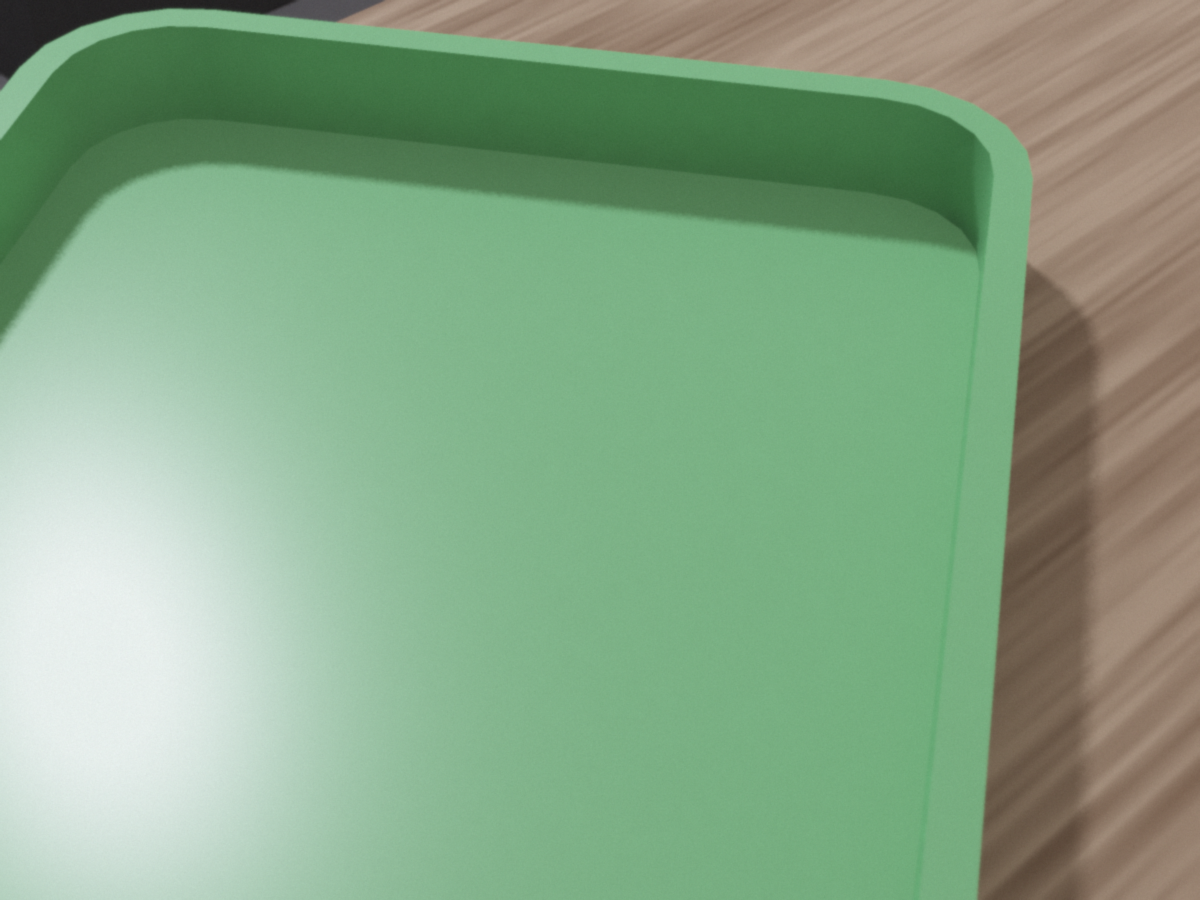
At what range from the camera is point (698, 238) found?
45.3cm

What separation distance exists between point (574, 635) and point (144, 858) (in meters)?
0.08

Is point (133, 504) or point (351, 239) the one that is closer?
point (133, 504)

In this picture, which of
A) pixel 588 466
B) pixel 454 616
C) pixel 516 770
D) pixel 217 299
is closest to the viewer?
pixel 516 770

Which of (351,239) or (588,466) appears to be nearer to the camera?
(588,466)

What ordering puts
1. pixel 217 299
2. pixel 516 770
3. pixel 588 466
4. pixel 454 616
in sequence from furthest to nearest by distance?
pixel 217 299 > pixel 588 466 > pixel 454 616 > pixel 516 770

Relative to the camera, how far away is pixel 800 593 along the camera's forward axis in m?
0.37

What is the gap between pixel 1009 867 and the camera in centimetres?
32.8

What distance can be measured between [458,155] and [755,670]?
0.17 m

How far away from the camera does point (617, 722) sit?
0.35 m

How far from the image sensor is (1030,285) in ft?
1.46

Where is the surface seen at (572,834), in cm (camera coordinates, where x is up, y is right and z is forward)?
(-6.0, -0.4, 32.9)

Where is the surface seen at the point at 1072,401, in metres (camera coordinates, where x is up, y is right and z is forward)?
(0.010, 0.093, 0.416)

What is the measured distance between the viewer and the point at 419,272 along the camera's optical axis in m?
0.44

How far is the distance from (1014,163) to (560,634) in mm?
146

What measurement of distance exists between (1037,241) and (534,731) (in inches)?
7.07

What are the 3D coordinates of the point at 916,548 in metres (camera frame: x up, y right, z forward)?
(-0.018, 0.057, 0.379)

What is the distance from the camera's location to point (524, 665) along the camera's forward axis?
0.36 meters

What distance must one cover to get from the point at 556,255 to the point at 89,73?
4.54 inches

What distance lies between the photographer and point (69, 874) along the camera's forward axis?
0.32m

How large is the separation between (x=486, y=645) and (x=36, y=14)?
1727 millimetres

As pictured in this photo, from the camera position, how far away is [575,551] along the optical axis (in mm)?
378
